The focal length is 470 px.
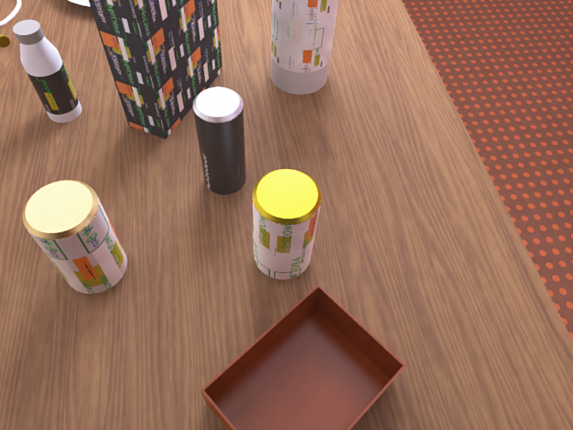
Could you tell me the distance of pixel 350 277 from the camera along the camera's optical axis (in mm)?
534

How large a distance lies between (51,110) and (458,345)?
586 mm

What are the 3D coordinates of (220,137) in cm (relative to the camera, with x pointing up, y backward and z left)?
(8.2, -50.1, 7.1)

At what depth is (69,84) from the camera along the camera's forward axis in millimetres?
619

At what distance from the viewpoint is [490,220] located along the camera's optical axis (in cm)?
58.9

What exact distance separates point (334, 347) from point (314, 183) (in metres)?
0.17

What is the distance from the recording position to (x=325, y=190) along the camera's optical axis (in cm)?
60.2

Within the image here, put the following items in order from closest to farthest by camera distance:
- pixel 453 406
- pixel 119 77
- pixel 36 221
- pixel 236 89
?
1. pixel 36 221
2. pixel 453 406
3. pixel 119 77
4. pixel 236 89

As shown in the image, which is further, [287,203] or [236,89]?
[236,89]

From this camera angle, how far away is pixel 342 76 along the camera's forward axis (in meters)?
0.73

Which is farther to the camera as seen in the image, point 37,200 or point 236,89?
point 236,89

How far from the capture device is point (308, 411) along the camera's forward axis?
1.472ft

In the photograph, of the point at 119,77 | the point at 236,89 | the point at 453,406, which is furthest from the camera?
the point at 236,89

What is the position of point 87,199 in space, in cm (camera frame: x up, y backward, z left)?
(1.4, -43.0, 18.3)

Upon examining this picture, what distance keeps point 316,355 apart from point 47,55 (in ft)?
1.56

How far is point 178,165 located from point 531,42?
236.0cm

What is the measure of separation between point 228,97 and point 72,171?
9.69 inches

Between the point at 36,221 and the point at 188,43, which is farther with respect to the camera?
the point at 188,43

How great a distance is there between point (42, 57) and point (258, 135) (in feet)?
0.92

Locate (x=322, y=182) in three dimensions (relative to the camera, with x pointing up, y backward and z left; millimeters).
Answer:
(42, -610, -47)

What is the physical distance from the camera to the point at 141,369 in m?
0.47

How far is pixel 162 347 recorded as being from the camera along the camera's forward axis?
1.573 feet

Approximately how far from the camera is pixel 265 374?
46.6 cm
